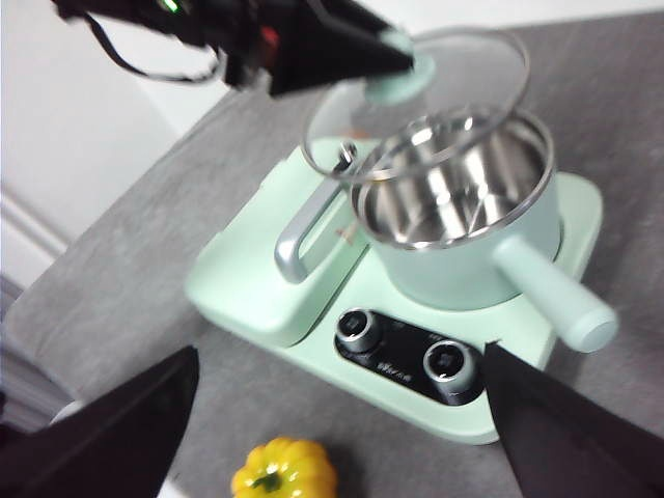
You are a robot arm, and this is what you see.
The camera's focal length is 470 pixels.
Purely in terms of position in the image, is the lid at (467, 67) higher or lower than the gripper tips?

higher

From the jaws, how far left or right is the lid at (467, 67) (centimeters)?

right 8.9 centimeters

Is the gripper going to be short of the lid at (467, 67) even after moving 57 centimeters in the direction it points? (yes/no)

no

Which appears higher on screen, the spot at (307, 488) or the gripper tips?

the gripper tips

